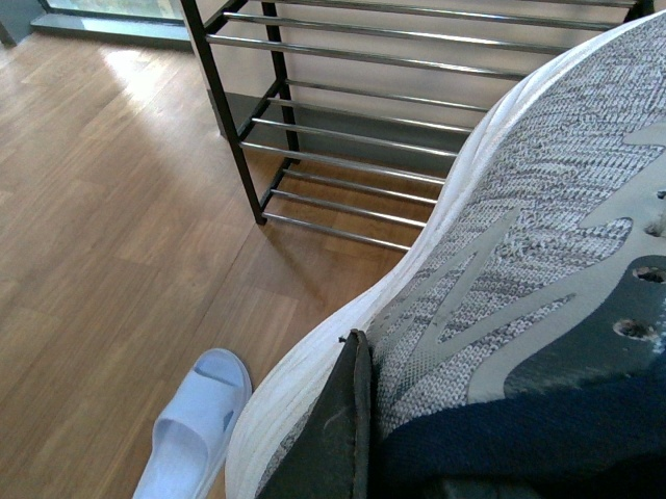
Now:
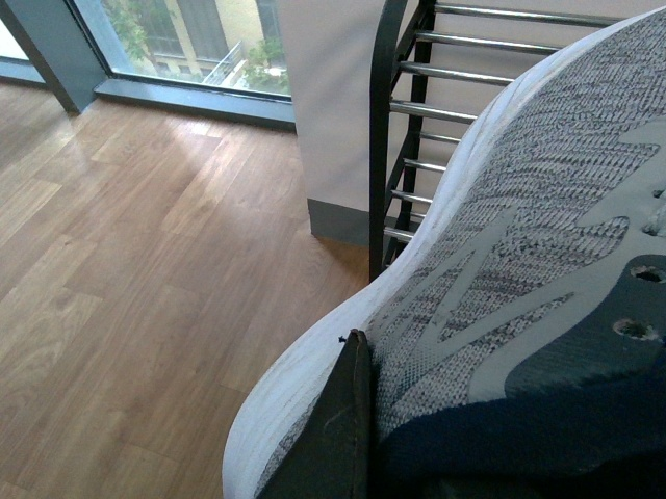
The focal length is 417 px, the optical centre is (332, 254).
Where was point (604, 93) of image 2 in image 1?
moved
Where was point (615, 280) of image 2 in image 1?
on the gripper
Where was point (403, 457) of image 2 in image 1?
on the gripper
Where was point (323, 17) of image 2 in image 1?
out of view
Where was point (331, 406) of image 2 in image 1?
on the gripper
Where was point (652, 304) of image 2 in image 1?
on the gripper
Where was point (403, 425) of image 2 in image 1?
on the gripper
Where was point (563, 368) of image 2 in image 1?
on the gripper
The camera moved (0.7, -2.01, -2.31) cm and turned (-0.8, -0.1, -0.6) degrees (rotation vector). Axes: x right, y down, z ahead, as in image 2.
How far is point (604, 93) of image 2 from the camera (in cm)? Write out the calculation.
In image 1: it moved, so can't triangulate
Depth by eye: about 11.3 cm
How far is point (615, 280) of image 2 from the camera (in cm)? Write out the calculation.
In image 1: it moves with the camera, so can't triangulate
Depth by eye: about 6.9 cm
